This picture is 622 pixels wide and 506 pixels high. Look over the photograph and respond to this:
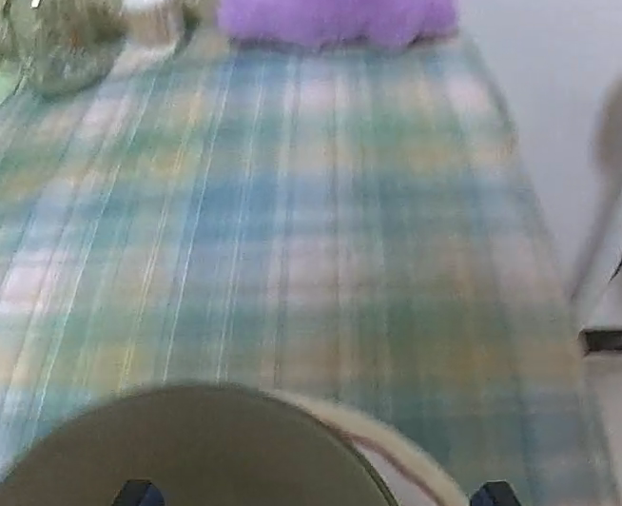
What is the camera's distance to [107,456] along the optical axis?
0.148 metres

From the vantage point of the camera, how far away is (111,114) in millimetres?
498

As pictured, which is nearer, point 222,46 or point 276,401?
point 276,401

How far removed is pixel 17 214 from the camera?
0.414 m

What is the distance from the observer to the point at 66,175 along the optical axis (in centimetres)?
44.0

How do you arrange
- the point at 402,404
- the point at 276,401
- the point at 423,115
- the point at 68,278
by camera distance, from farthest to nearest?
the point at 423,115, the point at 68,278, the point at 402,404, the point at 276,401

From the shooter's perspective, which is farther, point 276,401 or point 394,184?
point 394,184

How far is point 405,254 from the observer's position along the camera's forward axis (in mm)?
355

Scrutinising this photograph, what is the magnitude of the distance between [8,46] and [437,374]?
49.4 cm

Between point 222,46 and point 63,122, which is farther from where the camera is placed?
point 222,46

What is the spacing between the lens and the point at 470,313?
321 mm

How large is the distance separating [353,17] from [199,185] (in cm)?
23.6

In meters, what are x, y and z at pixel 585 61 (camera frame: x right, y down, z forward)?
(0.333, -0.247, 0.642)

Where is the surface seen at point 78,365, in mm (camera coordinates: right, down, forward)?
(-134, 62, 313)

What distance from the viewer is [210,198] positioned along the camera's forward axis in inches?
15.90

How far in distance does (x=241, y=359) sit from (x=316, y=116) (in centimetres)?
23.3

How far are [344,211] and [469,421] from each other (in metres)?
0.166

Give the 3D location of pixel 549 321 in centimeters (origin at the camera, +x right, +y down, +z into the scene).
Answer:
(13.6, 3.6, 31.3)

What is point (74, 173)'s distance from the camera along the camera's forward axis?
44.0 cm

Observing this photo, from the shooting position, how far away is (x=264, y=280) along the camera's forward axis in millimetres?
347

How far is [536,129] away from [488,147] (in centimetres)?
34.5

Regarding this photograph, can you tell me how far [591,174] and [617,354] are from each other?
0.542 metres

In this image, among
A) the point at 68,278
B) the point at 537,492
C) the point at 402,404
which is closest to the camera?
the point at 537,492
